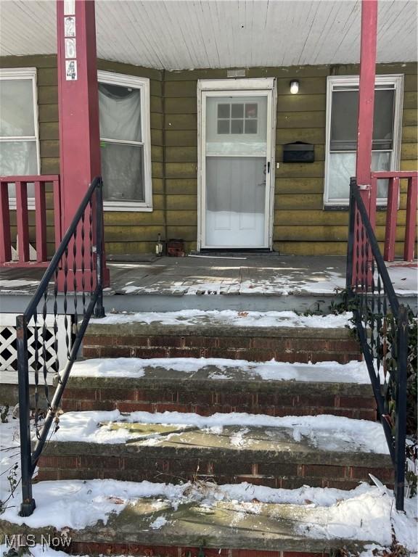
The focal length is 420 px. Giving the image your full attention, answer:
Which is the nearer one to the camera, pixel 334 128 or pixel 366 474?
pixel 366 474

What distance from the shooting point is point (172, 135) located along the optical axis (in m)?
5.60

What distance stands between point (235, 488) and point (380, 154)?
15.9 feet

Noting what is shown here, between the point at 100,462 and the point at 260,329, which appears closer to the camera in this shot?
the point at 100,462

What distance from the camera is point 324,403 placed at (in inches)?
92.7

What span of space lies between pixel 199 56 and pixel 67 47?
246 centimetres

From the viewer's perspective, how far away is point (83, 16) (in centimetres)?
298

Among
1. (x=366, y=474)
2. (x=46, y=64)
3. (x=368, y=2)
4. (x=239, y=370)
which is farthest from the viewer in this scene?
(x=46, y=64)

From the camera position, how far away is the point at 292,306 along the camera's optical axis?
2990 mm

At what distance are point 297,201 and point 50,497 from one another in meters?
4.55

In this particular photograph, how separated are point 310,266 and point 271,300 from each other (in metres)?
1.65

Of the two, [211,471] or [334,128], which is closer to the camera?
[211,471]

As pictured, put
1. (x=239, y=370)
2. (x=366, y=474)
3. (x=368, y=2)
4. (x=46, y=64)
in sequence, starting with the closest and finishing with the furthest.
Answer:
(x=366, y=474), (x=239, y=370), (x=368, y=2), (x=46, y=64)

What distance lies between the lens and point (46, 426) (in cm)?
213

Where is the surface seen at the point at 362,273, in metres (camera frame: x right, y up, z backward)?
(1.13, 0.03, -3.07)

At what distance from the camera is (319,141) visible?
5402 mm

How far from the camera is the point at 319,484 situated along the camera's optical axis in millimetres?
2055

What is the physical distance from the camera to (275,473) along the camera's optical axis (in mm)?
2062

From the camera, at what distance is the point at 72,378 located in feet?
8.07

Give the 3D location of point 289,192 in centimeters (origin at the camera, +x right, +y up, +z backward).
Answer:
(107, 115, -554)

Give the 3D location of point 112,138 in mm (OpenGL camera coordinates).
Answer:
(-1270, 1831, -5457)

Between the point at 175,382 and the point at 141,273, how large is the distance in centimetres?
184

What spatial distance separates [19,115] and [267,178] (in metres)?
3.32
